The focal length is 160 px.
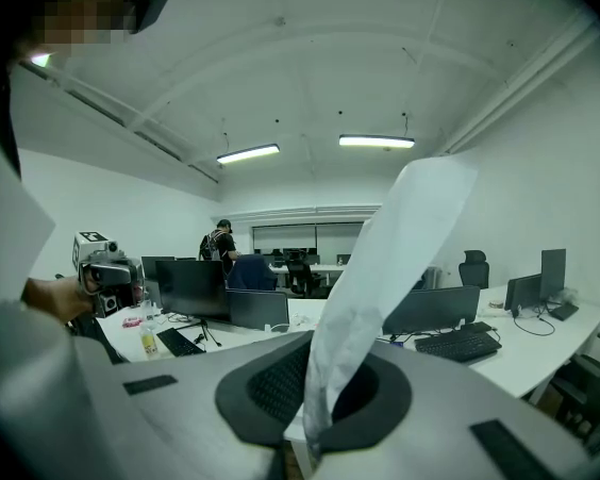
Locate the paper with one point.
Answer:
(384, 283)

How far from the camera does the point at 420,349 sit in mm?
504

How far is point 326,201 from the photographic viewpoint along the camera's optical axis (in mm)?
3710

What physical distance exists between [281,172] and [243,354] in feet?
13.887

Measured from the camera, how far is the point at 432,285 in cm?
283.6

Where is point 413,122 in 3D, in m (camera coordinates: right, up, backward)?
(1.955, 2.151, -2.114)

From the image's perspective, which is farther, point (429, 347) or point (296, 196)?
point (296, 196)

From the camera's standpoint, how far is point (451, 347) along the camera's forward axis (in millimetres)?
451

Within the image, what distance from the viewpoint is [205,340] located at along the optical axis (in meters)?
0.786

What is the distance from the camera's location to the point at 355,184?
139.83 inches

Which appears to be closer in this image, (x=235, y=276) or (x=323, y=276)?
(x=235, y=276)

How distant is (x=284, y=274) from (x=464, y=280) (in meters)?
3.613

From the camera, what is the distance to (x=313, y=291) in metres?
2.592

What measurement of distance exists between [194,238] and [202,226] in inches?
16.61

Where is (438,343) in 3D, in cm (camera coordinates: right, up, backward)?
(65.1, -49.0, -50.9)

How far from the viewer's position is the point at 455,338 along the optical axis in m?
0.493

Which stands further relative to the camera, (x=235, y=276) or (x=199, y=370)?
(x=235, y=276)

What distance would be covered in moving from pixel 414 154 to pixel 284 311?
4153mm
